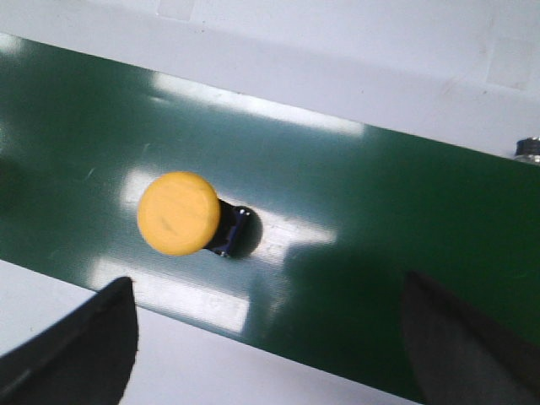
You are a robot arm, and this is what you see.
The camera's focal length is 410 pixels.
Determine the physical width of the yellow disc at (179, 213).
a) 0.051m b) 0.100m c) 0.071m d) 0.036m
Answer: d)
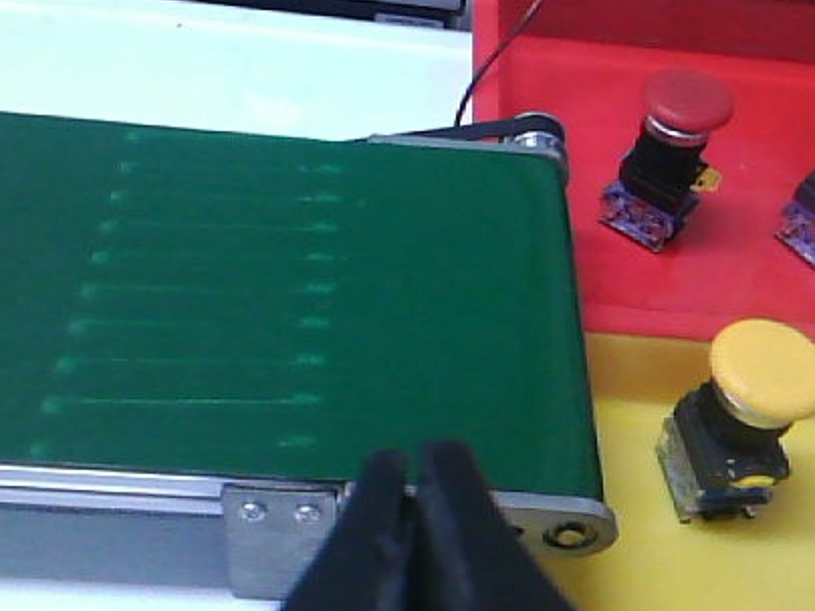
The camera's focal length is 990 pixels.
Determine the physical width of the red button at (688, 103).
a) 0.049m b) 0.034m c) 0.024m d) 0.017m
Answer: b)
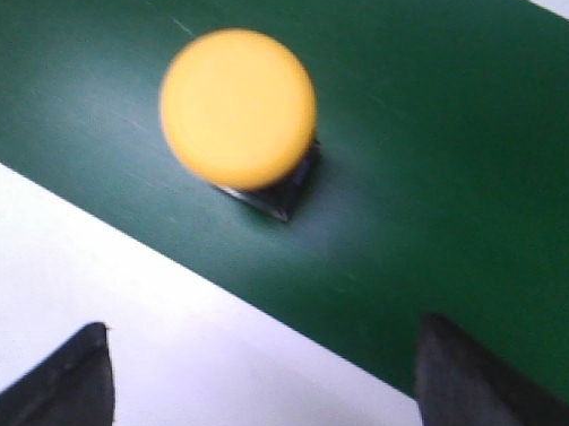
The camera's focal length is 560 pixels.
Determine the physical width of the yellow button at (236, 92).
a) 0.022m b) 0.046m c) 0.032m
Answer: c)
